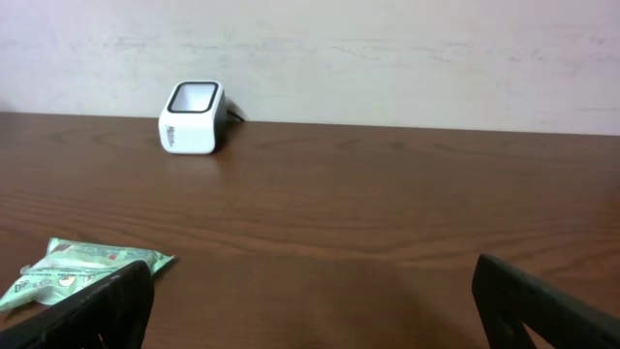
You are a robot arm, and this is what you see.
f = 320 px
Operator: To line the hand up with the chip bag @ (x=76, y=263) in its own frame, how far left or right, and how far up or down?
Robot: 20.5 cm to the left, 11.5 cm down
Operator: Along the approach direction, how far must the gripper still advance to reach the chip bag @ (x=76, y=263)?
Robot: roughly 14.3 cm
